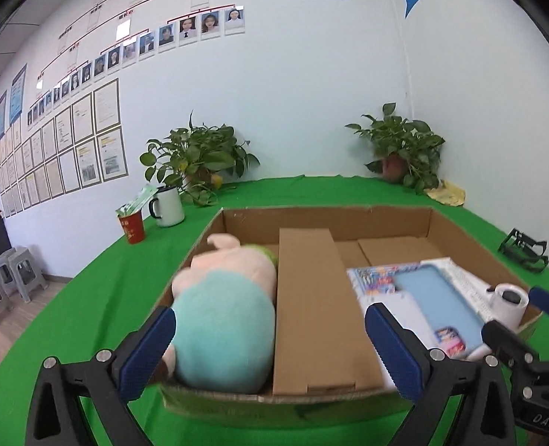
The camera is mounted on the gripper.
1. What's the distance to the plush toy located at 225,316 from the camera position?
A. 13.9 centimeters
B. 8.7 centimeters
A
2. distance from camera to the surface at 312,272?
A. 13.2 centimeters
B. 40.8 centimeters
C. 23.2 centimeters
C
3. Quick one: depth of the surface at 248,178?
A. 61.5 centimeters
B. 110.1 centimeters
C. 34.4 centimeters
B
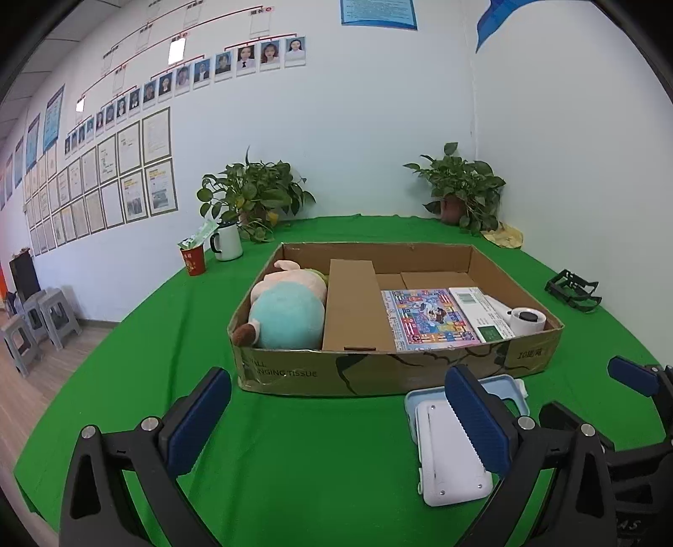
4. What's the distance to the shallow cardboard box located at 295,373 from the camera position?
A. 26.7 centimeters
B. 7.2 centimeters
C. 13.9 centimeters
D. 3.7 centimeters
A
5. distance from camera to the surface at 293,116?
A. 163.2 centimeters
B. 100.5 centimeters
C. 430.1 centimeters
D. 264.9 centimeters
B
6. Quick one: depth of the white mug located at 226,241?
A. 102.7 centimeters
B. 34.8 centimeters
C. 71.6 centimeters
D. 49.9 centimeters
C
